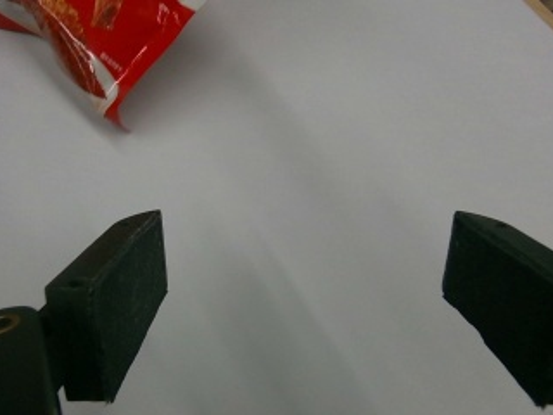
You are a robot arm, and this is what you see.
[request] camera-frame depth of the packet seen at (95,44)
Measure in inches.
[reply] 6.0 in
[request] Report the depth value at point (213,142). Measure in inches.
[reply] 6.7 in
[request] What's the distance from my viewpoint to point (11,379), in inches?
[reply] 1.9 in
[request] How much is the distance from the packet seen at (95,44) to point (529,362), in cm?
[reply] 17.6 cm
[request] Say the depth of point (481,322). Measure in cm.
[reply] 8.5 cm
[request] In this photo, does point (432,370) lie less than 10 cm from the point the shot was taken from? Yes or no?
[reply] no
